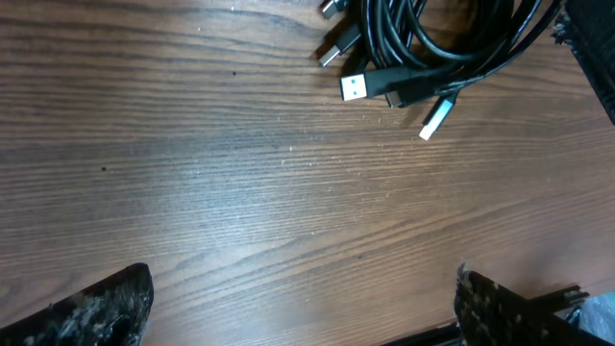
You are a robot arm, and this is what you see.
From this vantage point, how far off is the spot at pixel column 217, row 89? Close to 6.8 inches.
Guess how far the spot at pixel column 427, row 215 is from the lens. About 11.2 inches.
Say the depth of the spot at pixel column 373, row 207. I'd estimate 10.1 inches.
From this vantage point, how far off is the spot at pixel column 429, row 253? Close to 12.5 inches.
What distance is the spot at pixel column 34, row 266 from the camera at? About 7.6 inches.
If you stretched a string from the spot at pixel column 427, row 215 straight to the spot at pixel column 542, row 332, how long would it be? 9.1 inches or so.
